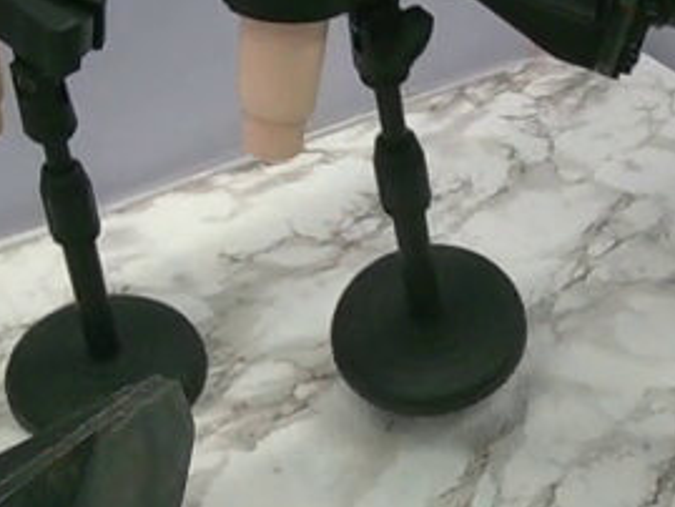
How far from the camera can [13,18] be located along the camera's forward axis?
1.429 feet

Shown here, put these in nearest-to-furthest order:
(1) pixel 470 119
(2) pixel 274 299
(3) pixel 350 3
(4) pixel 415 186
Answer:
(3) pixel 350 3
(4) pixel 415 186
(2) pixel 274 299
(1) pixel 470 119

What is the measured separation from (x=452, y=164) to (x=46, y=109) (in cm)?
36.3

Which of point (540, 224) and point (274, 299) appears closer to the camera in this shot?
point (274, 299)

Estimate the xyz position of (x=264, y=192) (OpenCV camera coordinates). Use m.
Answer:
(-0.050, -0.044, 0.733)

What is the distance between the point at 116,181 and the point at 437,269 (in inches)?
10.46

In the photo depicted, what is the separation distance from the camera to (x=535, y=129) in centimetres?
79.8

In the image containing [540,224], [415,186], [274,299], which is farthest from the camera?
[540,224]

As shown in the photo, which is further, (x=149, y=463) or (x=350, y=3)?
(x=350, y=3)

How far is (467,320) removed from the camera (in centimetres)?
54.6

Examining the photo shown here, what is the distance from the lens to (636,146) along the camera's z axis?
78.2 cm

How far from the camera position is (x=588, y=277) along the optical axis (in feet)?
2.175

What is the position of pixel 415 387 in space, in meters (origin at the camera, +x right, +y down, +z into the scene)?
(0.042, 0.071, 0.522)

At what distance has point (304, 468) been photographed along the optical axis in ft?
1.798

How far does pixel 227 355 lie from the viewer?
61.2 centimetres

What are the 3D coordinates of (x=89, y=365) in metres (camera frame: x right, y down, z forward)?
(-0.137, 0.063, 0.582)

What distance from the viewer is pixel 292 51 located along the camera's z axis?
0.375m

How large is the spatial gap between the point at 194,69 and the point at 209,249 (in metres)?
0.126

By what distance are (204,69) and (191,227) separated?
0.110 m

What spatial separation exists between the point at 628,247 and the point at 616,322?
0.081 m

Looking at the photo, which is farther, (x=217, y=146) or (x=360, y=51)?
(x=217, y=146)

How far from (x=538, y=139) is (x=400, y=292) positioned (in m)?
0.284

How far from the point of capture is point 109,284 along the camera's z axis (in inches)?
25.96
